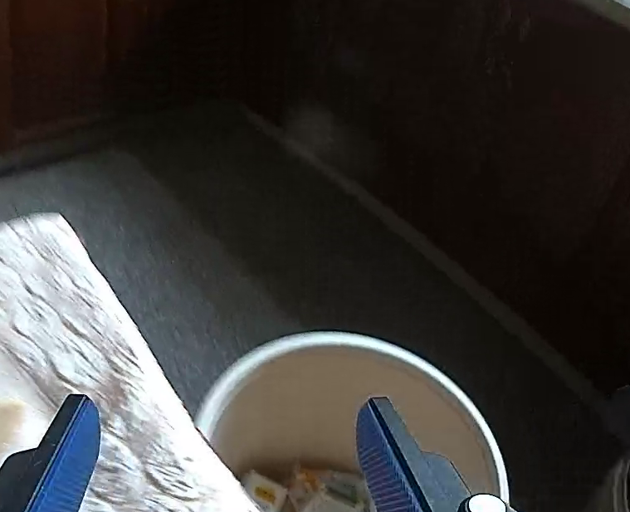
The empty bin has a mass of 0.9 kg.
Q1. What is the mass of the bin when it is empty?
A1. The empty bin has a mass of 0.9 kg.

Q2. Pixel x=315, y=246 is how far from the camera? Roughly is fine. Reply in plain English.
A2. Somewhere near 1282 mm.

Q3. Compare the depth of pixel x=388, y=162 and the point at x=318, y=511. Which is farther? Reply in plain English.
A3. Pixel x=388, y=162.

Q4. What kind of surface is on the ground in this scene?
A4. The ground is a dark grey floor that looks like carpet.

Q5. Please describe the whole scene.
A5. A round bin with a pale rim stands on a dark floor with some small items inside it. A light, marbled surface juts in from the left, and two blue and black gripper fingers show at the bottom. Dark brown panels or walls stand in the background.

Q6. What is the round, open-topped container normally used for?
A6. It is normally used for collecting rubbish.

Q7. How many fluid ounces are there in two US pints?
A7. There are 32 US fluid ounces in two US pints.

